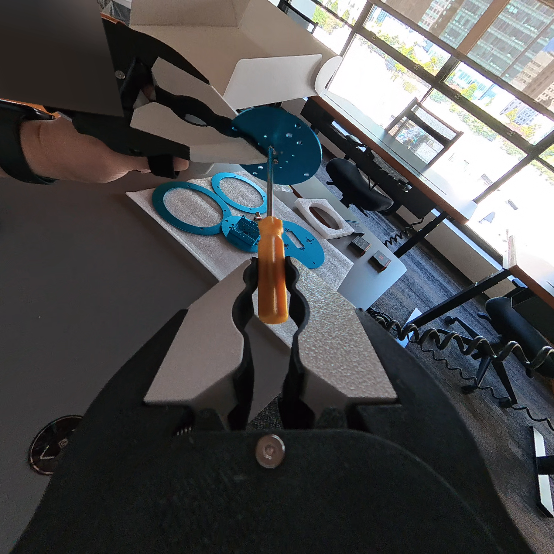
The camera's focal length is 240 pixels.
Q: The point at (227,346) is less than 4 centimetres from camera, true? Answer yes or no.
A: no
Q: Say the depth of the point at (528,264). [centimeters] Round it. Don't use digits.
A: one hundred twelve centimetres
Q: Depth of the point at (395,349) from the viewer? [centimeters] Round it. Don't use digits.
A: eight centimetres
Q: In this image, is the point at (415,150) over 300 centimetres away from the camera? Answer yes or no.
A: no
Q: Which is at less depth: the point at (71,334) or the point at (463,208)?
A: the point at (71,334)
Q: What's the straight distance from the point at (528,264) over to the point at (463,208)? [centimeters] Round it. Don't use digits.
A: thirty-seven centimetres
